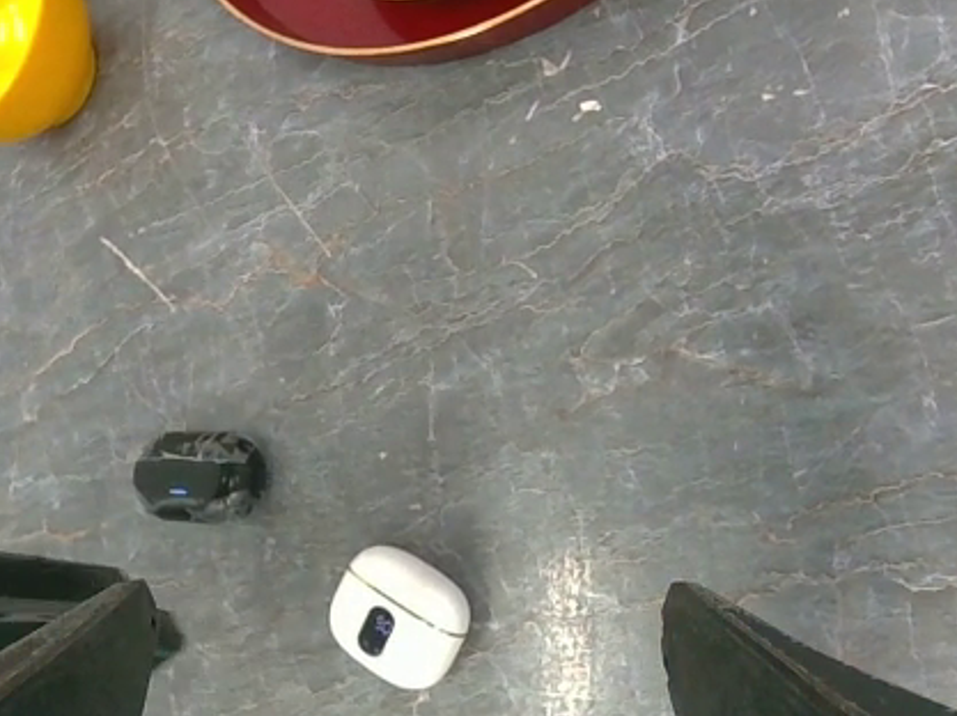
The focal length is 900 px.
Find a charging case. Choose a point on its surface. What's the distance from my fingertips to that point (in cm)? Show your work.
Where the fingertips would meet: pixel (406, 604), depth ≈ 14.9 cm
Charging case: pixel (400, 616), depth ≈ 32.7 cm
Forward = object depth - fingertip depth = 32.7 - 14.9 = 17.8 cm
Right of the fingertips ≈ -0.4 cm
Down from the fingertips ≈ 2.9 cm
Distance = sqrt(forward^2 + right^2 + down^2) = sqrt(17.8^2 + (-0.4)^2 + 2.9^2) = 18.0 cm
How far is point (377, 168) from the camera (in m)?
0.38
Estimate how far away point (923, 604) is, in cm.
27.1
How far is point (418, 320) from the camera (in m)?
0.36
